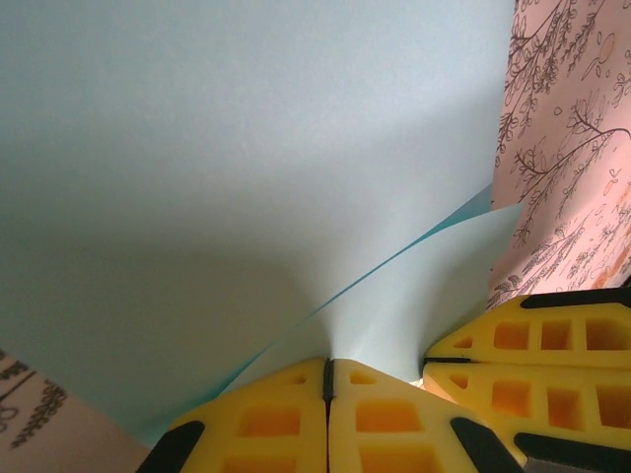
> Need depth of the surface at x=364, y=342 from the camera. Answer in mm. Answer in JSON.
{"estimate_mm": 100}
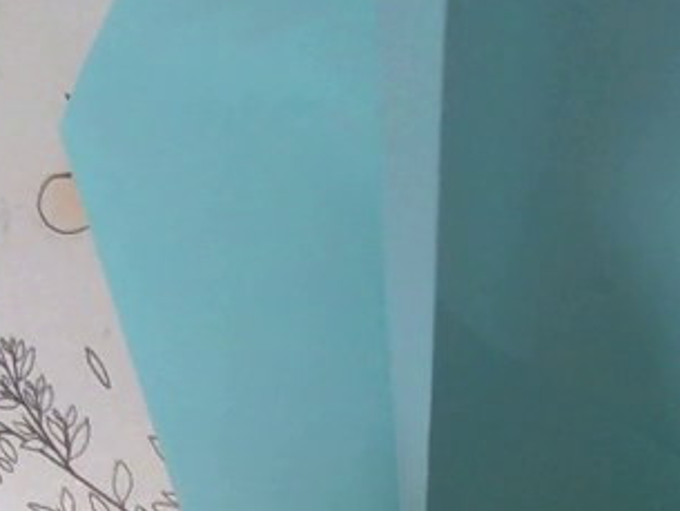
> Need depth of the surface at x=76, y=431 from the camera. Answer in mm. Answer in JSON.
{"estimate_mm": 113}
